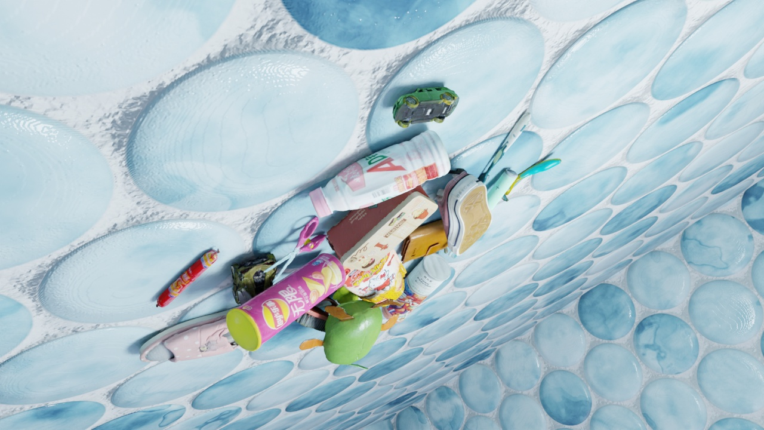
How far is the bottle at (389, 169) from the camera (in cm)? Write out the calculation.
Edge pixels: (312, 204), (445, 147)
Physical size across the view ≈ 20.3 cm
Size in the image = √((445 − 312)² + (204 − 147)²) = 145 px
Focal length ≈ 550 px
Distance = focal length × physical size / size in the image = 550 × 20.3 / 145 = 77.0 cm
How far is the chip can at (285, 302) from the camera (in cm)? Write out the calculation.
Edge pixels: (232, 337), (343, 267)
Physical size across the view ≈ 21.4 cm
Size in the image = √((343 − 232)² + (337 − 267)²) = 131 px
Distance = focal length × physical size / size in the image = 550 × 21.4 / 131 = 89.8 cm
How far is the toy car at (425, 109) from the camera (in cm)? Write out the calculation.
Edge pixels: (392, 111), (458, 101)
Physical size across the view ≈ 8.4 cm
Size in the image = √((458 − 392)² + (111 − 101)²) = 67 px
Distance = focal length × physical size / size in the image = 550 × 8.4 / 67 = 69.0 cm
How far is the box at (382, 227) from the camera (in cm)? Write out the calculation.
Edge pixels: (336, 255), (426, 193)
Physical size across the view ≈ 17.5 cm
Size in the image = √((426 − 336)² + (255 − 193)²) = 109 px
Distance = focal length × physical size / size in the image = 550 × 17.5 / 109 = 88.3 cm
